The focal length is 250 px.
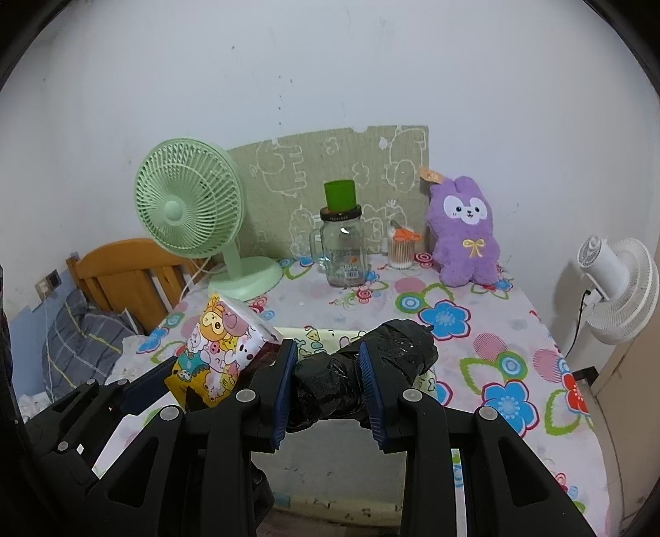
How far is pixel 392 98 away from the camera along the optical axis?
39.3 cm

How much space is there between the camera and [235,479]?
4.3 cm

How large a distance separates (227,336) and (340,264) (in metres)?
0.328

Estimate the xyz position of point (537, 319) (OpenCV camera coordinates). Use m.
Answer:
(0.341, 0.059, 0.306)

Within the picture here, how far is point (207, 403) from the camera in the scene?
12.0cm

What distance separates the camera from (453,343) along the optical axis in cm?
31.0

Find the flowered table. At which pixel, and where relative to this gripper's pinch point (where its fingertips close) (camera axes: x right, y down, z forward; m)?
(495, 330), offset (0.245, 0.034, 0.183)

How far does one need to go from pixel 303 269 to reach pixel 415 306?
0.854ft

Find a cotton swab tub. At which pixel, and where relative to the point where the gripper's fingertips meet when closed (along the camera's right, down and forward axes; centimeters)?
[402, 247], offset (14.2, -10.4, 34.3)

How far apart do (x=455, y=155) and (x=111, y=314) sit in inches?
48.87

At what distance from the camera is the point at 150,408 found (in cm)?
26.1

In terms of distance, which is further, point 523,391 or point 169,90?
point 169,90

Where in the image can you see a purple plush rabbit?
[466, 235]

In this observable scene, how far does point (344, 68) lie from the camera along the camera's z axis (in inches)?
14.54

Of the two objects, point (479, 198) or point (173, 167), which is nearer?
point (173, 167)

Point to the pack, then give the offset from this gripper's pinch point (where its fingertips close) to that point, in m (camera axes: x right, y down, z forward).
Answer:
[218,351], offset (-0.060, 0.000, -0.005)

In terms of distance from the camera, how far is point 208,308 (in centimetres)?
13.5

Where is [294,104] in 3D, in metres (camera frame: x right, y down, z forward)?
(-0.068, -0.365, 0.425)

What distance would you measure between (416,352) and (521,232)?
0.576 metres

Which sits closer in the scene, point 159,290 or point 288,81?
point 288,81

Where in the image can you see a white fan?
[619, 284]

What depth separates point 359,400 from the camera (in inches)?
4.28
